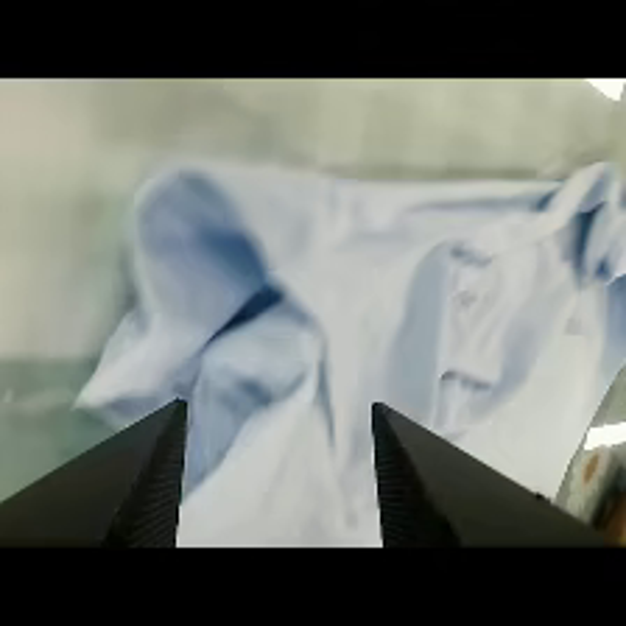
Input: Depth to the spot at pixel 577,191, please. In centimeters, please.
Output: about 55.5 cm
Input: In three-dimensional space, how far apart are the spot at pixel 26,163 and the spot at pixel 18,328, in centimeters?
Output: about 6.0 cm
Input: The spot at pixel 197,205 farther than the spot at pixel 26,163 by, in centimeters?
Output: about 5.5 cm
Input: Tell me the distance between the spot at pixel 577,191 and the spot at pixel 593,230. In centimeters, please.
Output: about 5.1 cm
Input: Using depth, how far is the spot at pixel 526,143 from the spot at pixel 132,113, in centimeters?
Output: about 31.9 cm
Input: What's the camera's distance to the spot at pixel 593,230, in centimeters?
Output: about 58.7 cm
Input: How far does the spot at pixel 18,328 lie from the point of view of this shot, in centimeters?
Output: about 24.8 cm
